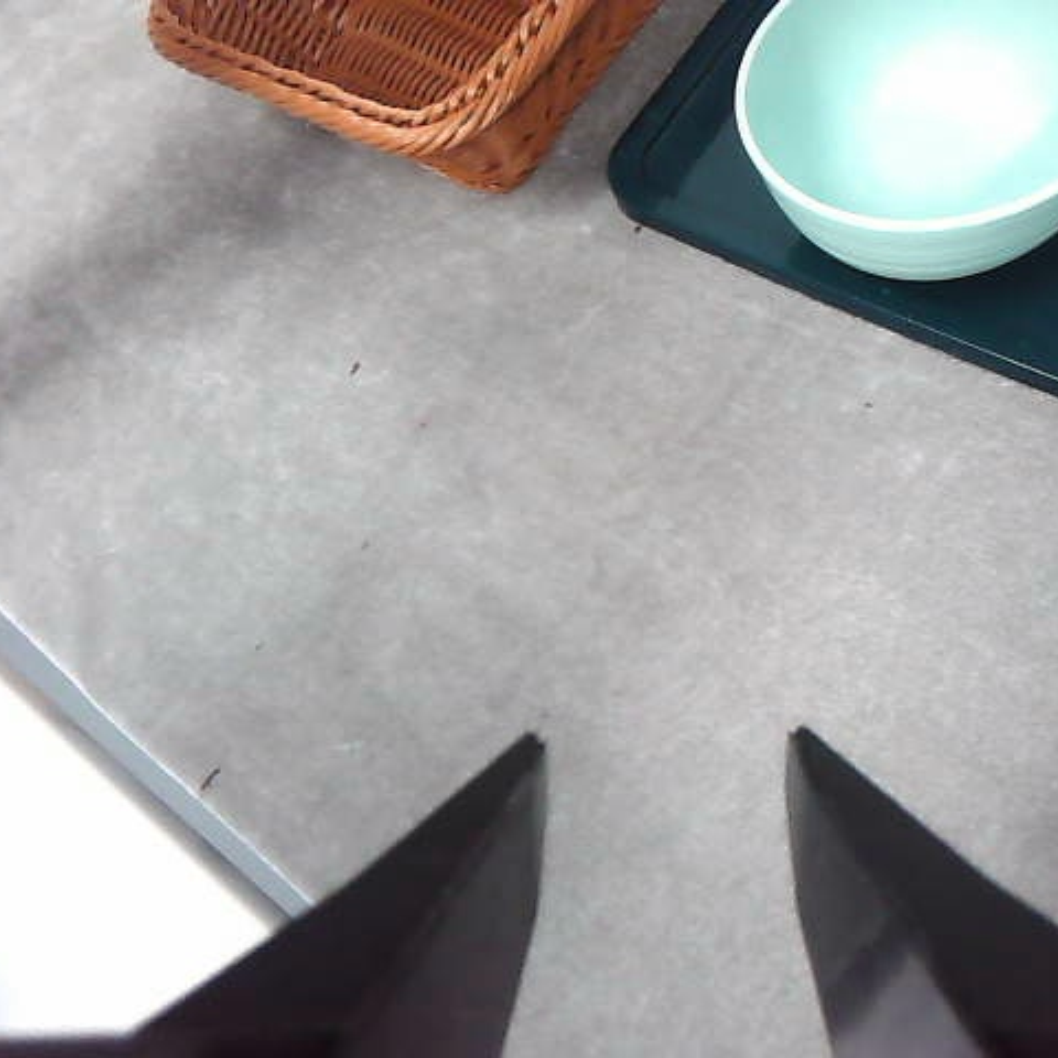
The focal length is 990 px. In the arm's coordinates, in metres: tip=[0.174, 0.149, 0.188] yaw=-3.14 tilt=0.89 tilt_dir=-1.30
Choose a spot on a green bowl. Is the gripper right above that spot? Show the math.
Green bowl: pixel (931, 137)
Going straight down, the gripper lands at: (853, 916)
Gap right in the picture ≈ 0.049 m
Gap up in the picture ≈ 0.253 m
Picture right, in the arm's axes = (cos(yaw), sin(yaw)) = (cos(-3.14), sin(-3.14)) = (-1.000, -0.002)
Picture up, in the arm's axes = (-sin(yaw), cos(yaw)) = (0.002, -1.000)
Move = gap right × picture right + gap up × picture up = 0.049 × (-1.000, -0.002) + 0.253 × (0.002, -1.000) = (-0.048, -0.253) m
New position = tip + move = (0.174, 0.149) + (-0.048, -0.253) = (0.126, -0.104) m
Distance to move = √((-0.048)² + (-0.253)²) = 0.258 m
Lined up (within 0.02 m)? 0.258 ≥ 0.02, so no
